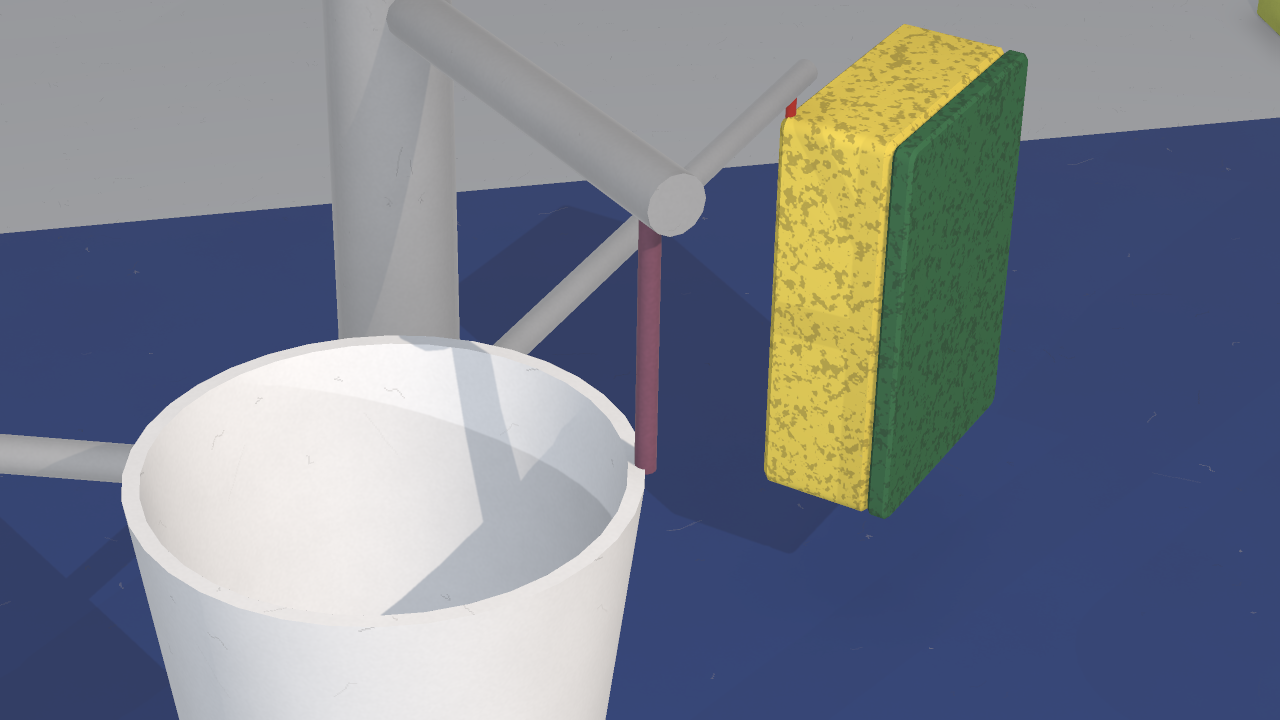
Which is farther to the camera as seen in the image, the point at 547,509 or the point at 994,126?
the point at 994,126

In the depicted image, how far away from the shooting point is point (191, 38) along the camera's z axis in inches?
108.03

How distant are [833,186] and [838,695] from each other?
0.463 feet

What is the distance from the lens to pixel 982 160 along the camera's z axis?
715 millimetres

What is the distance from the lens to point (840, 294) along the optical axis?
0.701 meters

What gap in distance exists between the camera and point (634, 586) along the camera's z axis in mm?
765

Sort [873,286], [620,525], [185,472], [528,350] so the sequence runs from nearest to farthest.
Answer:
[620,525]
[185,472]
[528,350]
[873,286]

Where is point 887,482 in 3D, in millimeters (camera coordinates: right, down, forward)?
(67, 33, 722)

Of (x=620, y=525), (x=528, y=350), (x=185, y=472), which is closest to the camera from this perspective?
(x=620, y=525)

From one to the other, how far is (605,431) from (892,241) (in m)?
0.231

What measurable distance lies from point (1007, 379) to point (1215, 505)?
0.294 feet

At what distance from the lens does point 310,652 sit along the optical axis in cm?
42.0

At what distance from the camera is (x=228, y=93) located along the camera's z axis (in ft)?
8.643

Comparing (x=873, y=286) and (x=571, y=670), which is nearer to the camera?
(x=571, y=670)

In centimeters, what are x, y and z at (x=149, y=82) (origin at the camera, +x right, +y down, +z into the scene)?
(-49.0, -27.7, 265.3)

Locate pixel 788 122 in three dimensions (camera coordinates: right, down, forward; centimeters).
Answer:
(3.8, -6.1, 68.6)

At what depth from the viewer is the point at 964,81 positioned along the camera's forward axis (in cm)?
70.8

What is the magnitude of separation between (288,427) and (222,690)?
0.068 m

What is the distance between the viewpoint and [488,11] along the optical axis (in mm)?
2813

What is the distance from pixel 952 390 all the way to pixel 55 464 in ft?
0.941

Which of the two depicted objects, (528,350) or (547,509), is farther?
(528,350)

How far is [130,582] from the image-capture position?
762 mm

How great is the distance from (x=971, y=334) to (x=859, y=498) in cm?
5.9
